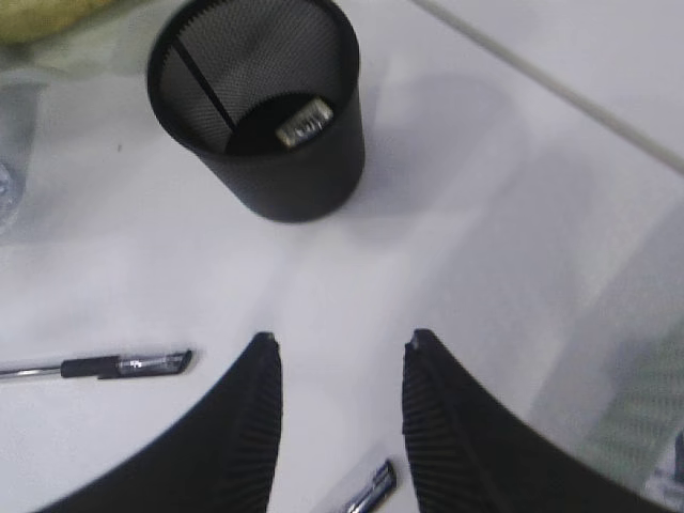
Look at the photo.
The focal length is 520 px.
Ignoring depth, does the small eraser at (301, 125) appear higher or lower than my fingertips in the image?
Higher.

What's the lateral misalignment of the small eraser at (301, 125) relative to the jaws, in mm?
17 millimetres left.

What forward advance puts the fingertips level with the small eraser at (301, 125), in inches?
Around 7.7 inches.

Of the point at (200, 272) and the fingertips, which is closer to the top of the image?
The point at (200, 272).

